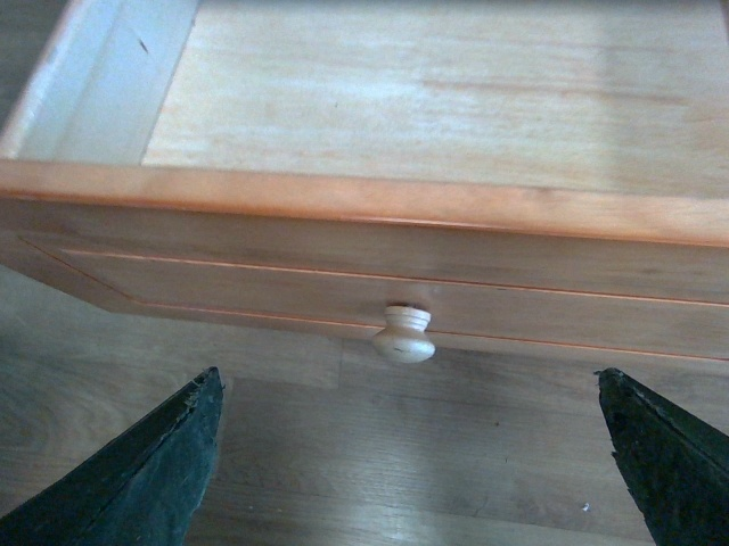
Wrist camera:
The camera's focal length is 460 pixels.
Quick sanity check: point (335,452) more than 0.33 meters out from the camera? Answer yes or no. Yes
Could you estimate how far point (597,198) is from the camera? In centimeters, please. 11 centimeters
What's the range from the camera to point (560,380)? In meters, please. 0.49 meters
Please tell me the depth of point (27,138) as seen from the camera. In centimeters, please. 19 centimeters
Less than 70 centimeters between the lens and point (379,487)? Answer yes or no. Yes
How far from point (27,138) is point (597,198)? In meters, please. 0.21 meters
